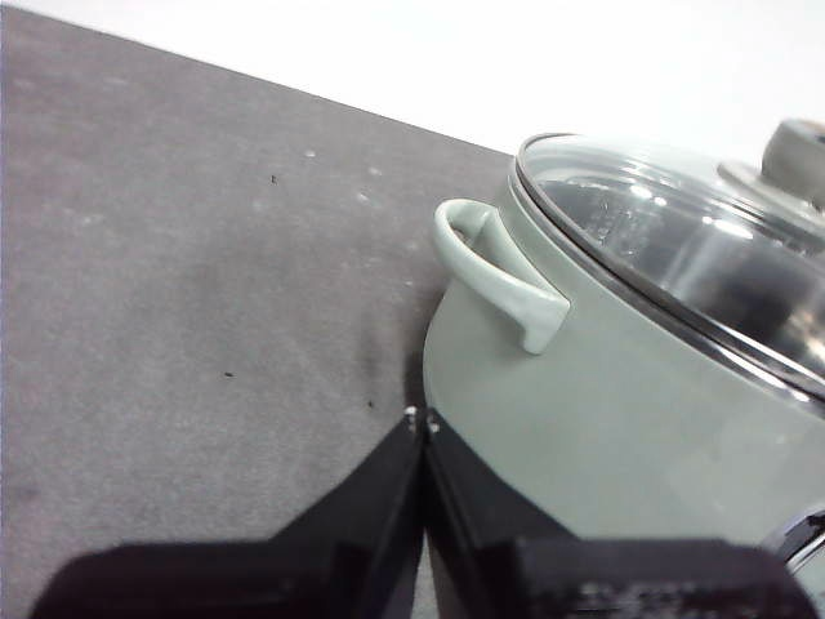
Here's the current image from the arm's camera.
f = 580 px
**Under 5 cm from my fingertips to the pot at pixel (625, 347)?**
nope

